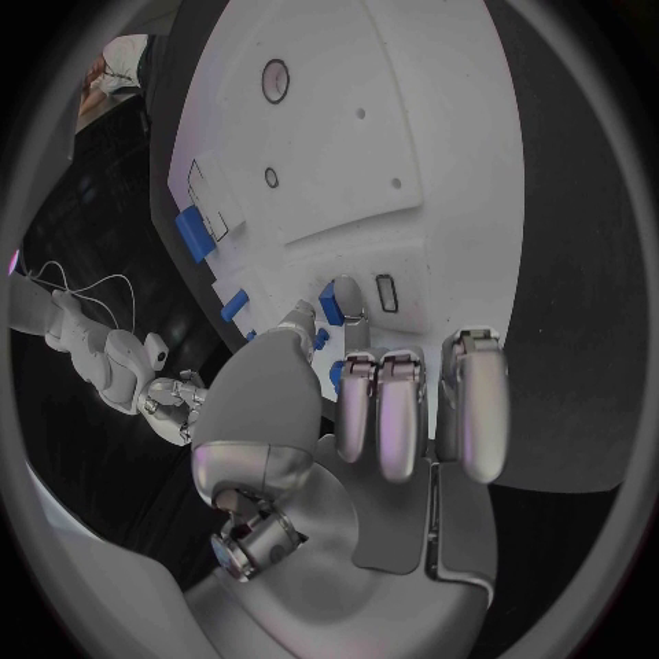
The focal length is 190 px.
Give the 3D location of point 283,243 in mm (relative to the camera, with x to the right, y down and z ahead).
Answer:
(-40, -55, 138)

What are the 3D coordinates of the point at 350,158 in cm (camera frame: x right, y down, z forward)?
(0.8, -6.8, 7.7)

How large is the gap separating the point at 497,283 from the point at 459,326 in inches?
1.37

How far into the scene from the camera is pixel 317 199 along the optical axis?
3.94 inches

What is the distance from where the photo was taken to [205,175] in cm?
11.8

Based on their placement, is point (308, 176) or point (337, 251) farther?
point (337, 251)

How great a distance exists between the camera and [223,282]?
0.249m

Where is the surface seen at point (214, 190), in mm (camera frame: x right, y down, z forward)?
(-107, -101, 128)

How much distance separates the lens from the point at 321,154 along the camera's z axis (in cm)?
8.2

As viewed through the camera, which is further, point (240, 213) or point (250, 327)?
point (250, 327)

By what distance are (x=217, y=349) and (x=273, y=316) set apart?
3.279 ft

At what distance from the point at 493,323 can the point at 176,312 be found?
3.620 ft

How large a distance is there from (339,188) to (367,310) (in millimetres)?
69

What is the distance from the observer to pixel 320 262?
0.428 ft

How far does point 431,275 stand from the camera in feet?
0.322

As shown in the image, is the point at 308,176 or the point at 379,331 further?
the point at 379,331

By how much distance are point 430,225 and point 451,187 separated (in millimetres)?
20

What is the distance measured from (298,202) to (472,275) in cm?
11.1

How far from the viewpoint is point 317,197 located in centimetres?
9.9

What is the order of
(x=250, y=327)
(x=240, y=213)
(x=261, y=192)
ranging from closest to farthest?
(x=261, y=192) → (x=240, y=213) → (x=250, y=327)

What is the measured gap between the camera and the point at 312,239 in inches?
5.16

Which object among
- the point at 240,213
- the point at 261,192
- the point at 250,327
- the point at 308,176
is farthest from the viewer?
the point at 250,327

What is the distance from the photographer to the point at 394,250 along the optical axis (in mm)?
95
